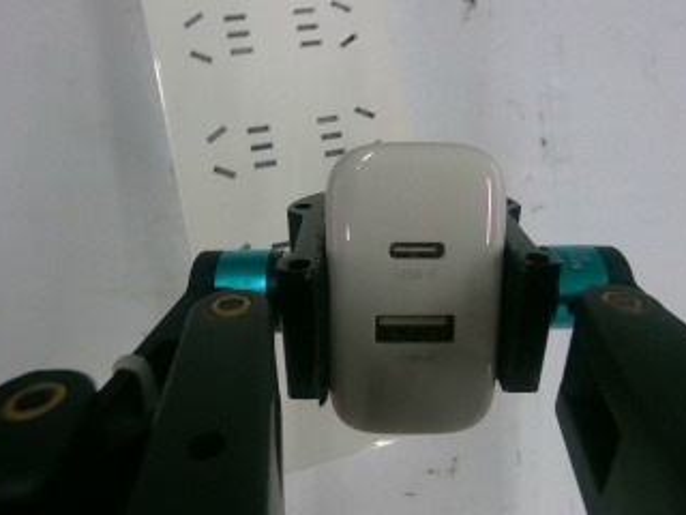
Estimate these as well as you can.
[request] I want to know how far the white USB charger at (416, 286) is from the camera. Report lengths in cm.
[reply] around 9.1 cm
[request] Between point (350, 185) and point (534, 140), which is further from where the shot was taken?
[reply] point (534, 140)
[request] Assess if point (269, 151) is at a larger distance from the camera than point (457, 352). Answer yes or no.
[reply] yes
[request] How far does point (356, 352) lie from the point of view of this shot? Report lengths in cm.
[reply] around 9.4 cm
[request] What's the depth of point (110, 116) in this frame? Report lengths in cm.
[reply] around 18.7 cm
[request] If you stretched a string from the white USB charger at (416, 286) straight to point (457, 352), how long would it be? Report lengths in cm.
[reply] around 1.6 cm
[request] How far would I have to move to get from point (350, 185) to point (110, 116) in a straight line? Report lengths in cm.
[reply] around 14.0 cm
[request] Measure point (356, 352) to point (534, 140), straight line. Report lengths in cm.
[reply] around 16.8 cm
